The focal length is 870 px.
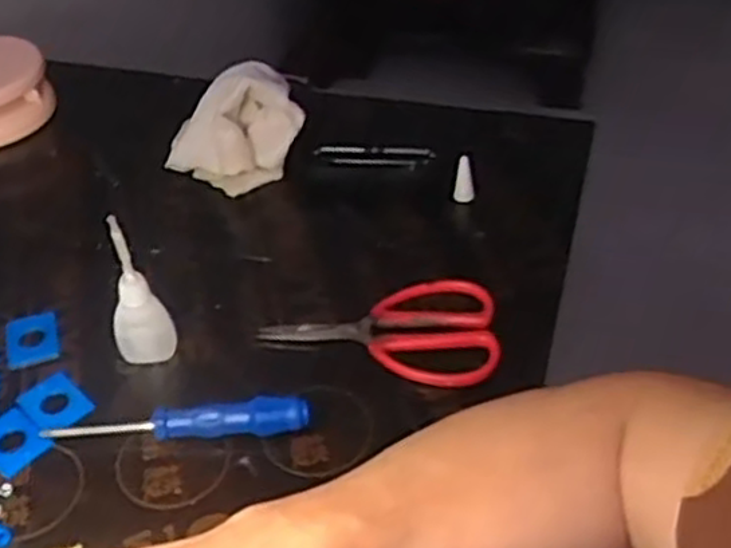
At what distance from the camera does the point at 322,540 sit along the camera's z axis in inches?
14.86

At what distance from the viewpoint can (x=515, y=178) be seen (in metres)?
0.668

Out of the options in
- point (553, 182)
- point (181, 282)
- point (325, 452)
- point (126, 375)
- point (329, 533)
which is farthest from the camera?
point (553, 182)

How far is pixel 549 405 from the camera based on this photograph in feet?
1.430

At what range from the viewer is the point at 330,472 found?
481 millimetres

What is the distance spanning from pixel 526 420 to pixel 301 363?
0.531 ft

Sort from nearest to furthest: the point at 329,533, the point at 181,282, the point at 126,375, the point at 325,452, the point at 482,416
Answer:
the point at 329,533 < the point at 482,416 < the point at 325,452 < the point at 126,375 < the point at 181,282

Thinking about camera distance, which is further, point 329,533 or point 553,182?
point 553,182

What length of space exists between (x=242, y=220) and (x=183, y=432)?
202 millimetres

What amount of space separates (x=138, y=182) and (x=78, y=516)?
11.89 inches

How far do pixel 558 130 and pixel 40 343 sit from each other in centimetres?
42.5

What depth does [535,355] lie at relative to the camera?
1.740ft

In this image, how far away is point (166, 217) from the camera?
649mm

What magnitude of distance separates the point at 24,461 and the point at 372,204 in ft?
0.979

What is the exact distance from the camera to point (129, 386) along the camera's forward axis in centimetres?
53.3

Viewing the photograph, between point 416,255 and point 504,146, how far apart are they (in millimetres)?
146

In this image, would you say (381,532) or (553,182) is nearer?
(381,532)

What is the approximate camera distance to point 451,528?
15.68 inches

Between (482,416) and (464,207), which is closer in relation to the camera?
(482,416)

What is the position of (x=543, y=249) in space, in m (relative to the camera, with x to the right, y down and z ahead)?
(0.122, -0.017, 0.610)

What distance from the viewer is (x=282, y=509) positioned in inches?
15.27

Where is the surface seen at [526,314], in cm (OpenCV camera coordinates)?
(9.9, 2.4, 54.8)

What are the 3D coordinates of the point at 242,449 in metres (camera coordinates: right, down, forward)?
(-0.070, 0.099, 0.497)
